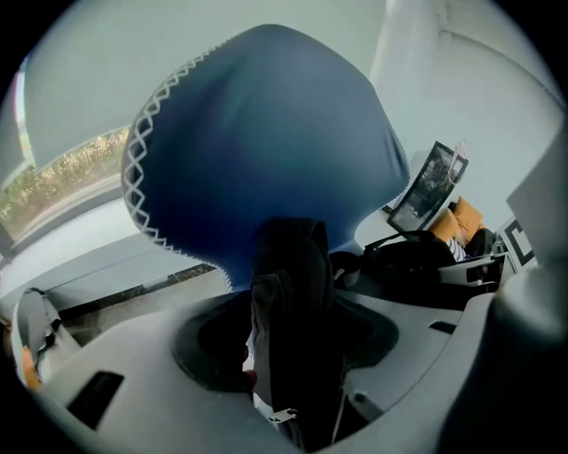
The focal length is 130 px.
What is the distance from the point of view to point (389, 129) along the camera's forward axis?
208 mm

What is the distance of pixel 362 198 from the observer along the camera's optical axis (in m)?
0.275

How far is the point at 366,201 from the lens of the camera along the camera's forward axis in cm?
28.8

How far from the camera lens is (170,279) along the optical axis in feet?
1.948

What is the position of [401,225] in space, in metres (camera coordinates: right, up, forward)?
(1.296, 0.007, 1.211)

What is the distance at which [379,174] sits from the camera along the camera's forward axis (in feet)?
0.814

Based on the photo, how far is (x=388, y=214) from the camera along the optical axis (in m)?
1.510

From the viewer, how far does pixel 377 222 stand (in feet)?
4.281

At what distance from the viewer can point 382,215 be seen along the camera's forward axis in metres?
1.445

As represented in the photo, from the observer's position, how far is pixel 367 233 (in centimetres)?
111.8

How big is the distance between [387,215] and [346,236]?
162.8cm

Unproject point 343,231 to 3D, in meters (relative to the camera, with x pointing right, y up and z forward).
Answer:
(0.149, -0.014, 0.326)

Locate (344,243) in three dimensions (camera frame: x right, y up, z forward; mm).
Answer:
(175, -50, 370)
